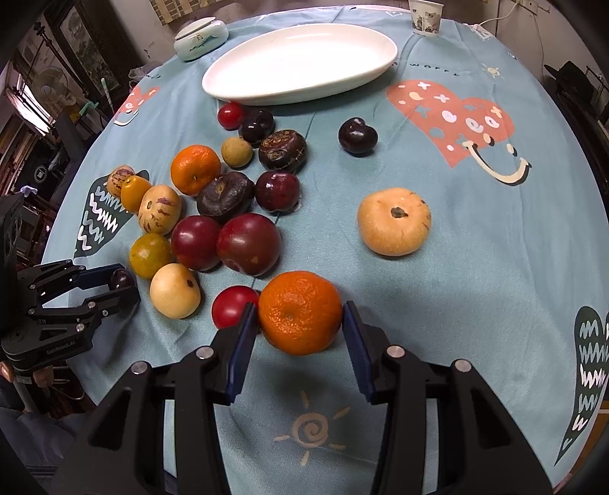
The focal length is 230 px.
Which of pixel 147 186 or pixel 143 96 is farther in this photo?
pixel 143 96

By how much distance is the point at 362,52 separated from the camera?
0.751 ft

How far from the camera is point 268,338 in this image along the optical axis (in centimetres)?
11.1

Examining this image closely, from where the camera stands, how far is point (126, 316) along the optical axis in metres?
0.164

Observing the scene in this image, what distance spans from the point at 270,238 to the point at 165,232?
0.345ft

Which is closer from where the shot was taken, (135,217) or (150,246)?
(150,246)

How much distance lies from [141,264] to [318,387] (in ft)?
0.494

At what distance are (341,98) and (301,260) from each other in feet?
0.573

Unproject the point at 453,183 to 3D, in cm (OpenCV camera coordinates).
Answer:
(12.0, -5.1, 15.1)

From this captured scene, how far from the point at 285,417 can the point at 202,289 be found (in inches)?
4.20

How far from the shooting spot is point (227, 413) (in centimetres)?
12.3

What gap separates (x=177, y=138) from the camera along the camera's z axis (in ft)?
0.784

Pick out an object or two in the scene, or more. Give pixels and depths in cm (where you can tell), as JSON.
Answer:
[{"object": "paper cup", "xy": [425, 14]}, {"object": "lidded ceramic dish", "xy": [200, 35]}, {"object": "red tomato", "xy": [233, 306], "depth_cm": 12.8}, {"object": "orange mandarin", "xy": [300, 313], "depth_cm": 10.5}, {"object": "pale persimmon", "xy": [394, 221], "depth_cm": 12.5}, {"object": "dark plum", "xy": [358, 136], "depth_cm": 16.2}]

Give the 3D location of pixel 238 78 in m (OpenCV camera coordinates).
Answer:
(-0.088, -0.239, 0.255)

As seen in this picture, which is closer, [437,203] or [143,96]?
[437,203]

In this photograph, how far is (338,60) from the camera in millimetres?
231

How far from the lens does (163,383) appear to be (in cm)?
6.2

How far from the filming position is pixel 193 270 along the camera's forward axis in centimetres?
16.7
